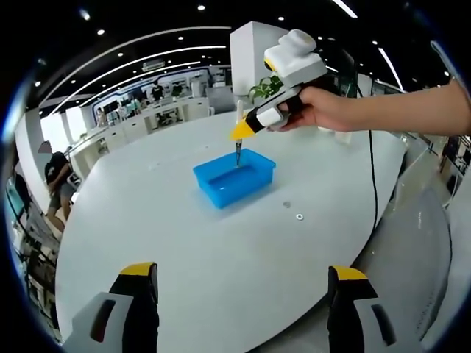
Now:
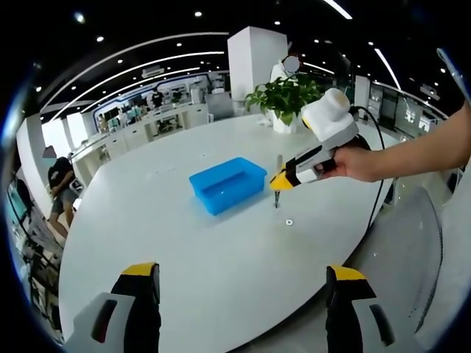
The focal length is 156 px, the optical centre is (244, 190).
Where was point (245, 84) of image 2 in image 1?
[246, 79]
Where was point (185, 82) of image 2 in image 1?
[185, 76]
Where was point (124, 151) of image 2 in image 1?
[123, 144]
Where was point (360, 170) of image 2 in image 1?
moved
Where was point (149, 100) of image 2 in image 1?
[148, 93]
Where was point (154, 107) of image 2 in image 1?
[153, 100]
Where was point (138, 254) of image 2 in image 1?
[139, 250]
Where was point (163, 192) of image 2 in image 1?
[164, 184]
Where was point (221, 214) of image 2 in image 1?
[227, 207]
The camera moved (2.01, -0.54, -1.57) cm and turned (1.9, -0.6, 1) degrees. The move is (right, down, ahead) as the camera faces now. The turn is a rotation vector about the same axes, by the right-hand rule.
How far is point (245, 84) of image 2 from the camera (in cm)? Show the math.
Same point in image 1: (246, 79)
Lens distortion: too large to triangulate
Estimated depth ≈ 254.3 cm
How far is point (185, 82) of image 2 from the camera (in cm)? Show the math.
Same point in image 1: (185, 76)
Lens distortion: too large to triangulate
Estimated depth ≈ 435.1 cm
